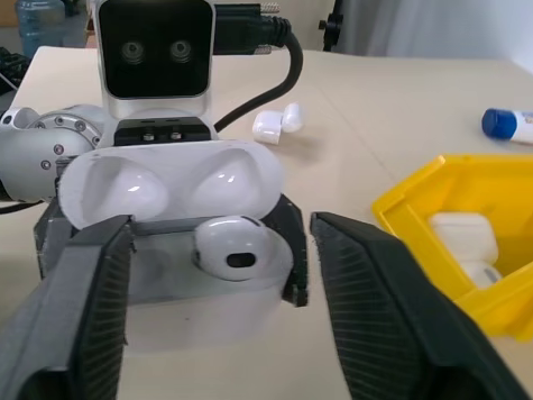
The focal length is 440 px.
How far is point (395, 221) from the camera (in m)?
0.338
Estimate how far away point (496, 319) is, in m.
0.271
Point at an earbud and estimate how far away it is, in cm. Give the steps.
Location: (235, 246)
Endpoints: (194, 248), (274, 248)
Size in pixels = 274 − 194 = 80 px
Real size ≈ 2.0 cm
Depth = focal length × real size ÷ size in pixels = 440 × 2.0 ÷ 80 = 11.0 cm
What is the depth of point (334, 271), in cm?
9.7
